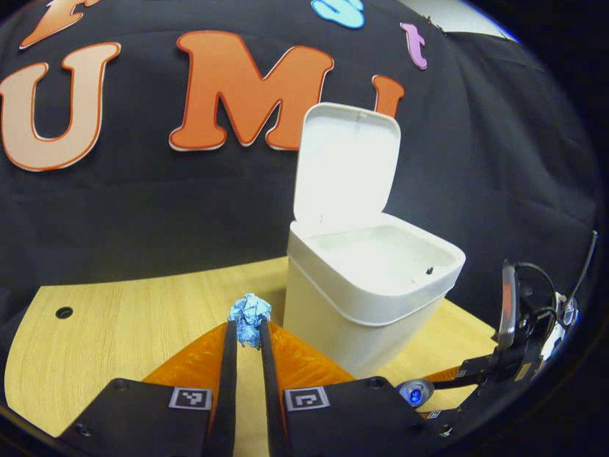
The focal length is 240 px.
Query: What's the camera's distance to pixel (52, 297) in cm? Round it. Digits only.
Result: 32
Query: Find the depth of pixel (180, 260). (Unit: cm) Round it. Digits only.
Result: 57
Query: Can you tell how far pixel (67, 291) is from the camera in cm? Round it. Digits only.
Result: 37
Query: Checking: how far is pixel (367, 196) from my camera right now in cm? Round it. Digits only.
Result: 42
